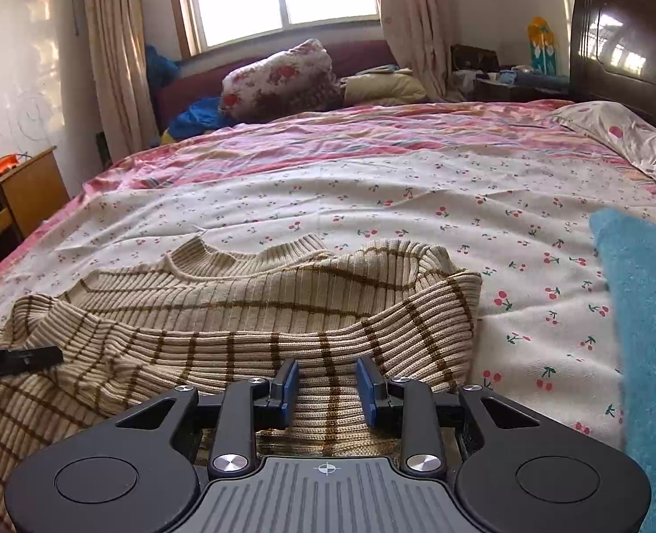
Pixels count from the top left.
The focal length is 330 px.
[request] Is pixel <418, 454> nearer than 8 cm to the camera or not? (Y/N)
[reply] Y
[request] Tell me: pixel <97, 101> or pixel <247, 177>, which is nearer the camera?
[reply] pixel <247, 177>
[request] Given 35 cm, is pixel <303, 276> nearer the camera than that? (Y/N)
[reply] Y
[request] Can you estimate how far pixel <298, 222> is from pixel <247, 177>?
[reply] roughly 24 cm
[request] How far off is pixel <298, 222> from whoever took this picture?
[reply] roughly 36 cm
[request] Which is nearer to us in this shot, pixel <86, 289> or pixel <463, 342>?
[reply] pixel <463, 342>
